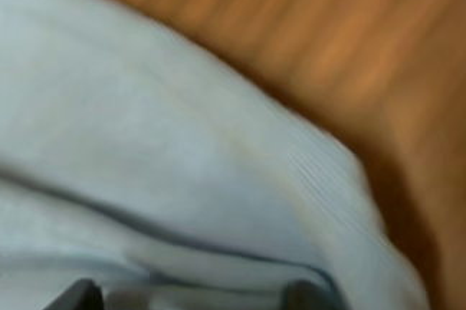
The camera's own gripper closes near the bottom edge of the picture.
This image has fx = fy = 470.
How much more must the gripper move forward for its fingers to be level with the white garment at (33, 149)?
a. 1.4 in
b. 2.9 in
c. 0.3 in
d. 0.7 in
a
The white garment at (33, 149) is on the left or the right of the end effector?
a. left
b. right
a
